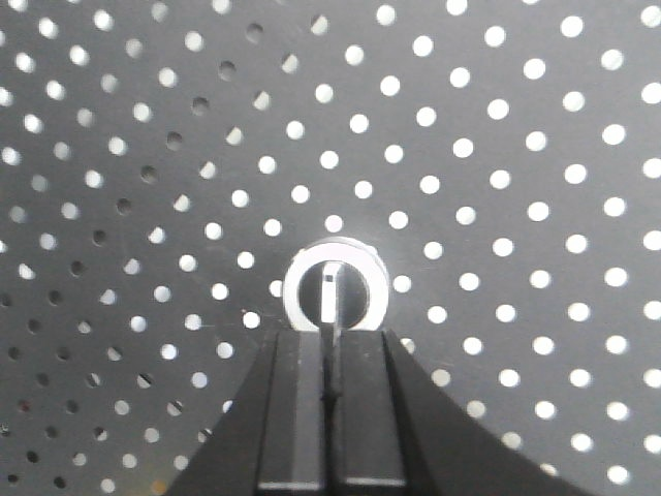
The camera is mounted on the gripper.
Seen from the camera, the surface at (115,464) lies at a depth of 21.4 centimeters.
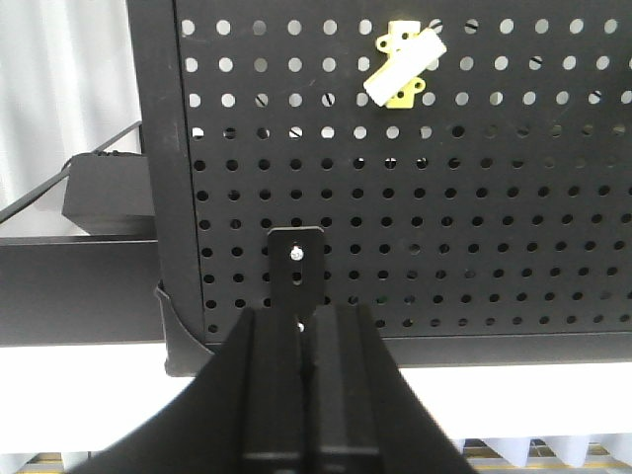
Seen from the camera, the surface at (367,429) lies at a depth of 6.9 centimeters.
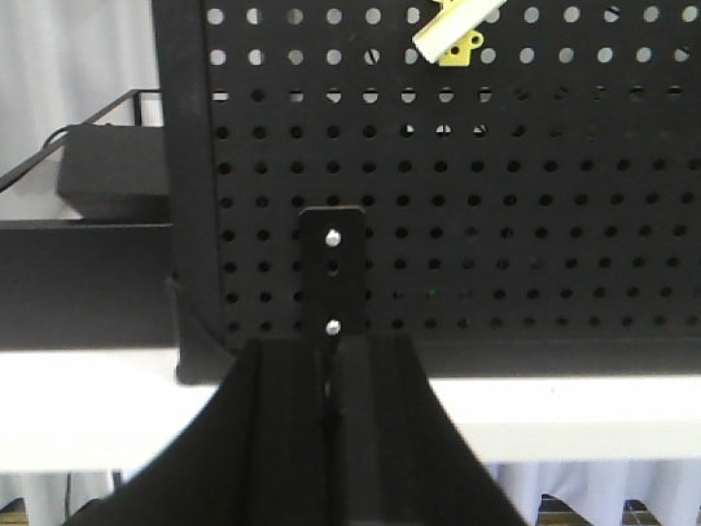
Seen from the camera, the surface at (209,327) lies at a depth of 30.7 centimeters.
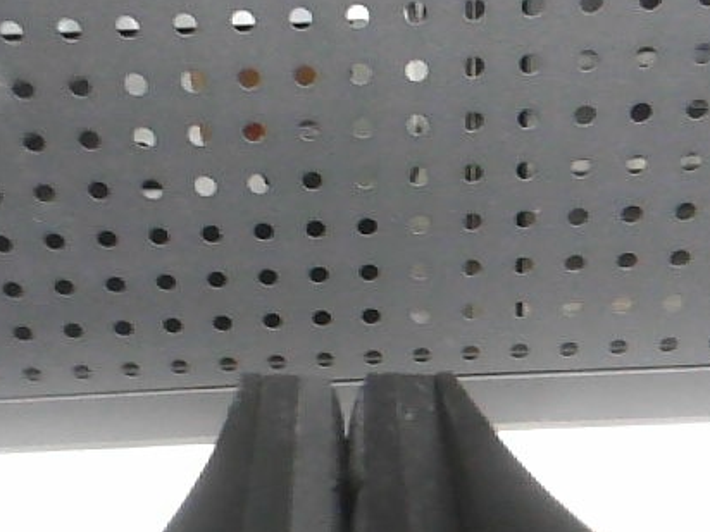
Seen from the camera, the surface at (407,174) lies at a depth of 25.6 centimeters.
